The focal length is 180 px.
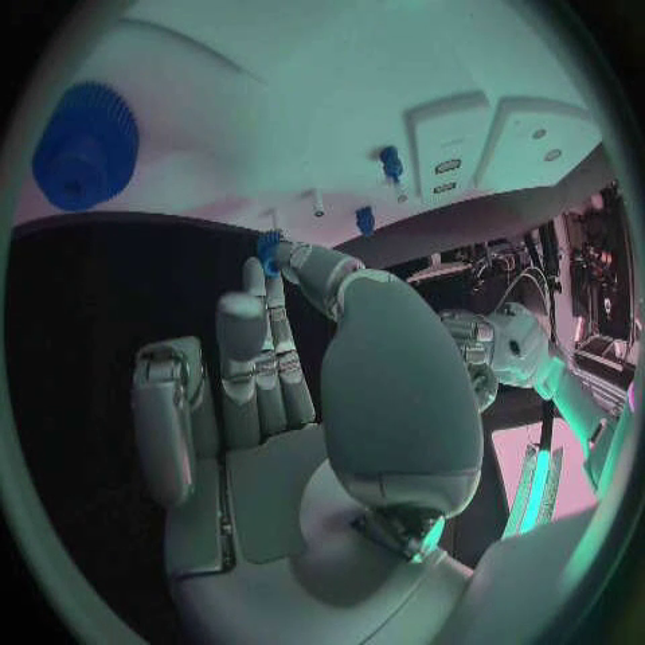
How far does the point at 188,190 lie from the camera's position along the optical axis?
0.095 m

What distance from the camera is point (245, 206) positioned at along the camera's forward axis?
5.44 inches

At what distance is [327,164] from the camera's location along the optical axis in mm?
115

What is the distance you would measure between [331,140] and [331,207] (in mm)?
86

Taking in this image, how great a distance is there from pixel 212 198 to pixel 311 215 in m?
0.105

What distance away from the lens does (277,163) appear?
102 millimetres

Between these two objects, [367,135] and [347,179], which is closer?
[367,135]

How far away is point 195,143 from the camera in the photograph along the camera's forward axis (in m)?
0.065

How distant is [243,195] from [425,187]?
16.6 centimetres

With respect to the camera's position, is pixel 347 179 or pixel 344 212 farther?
pixel 344 212

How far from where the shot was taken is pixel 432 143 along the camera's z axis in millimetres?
86

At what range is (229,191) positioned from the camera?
0.114 m

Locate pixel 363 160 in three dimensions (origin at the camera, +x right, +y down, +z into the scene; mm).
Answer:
(35, -98, 114)

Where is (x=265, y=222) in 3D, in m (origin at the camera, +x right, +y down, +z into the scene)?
(-0.055, -0.083, 0.175)

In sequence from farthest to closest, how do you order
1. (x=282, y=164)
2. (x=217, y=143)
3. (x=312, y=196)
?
(x=312, y=196), (x=282, y=164), (x=217, y=143)

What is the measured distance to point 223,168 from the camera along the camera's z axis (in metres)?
0.091

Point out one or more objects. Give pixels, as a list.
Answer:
- blue gear (85, 147)

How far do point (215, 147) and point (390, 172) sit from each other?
0.116 metres
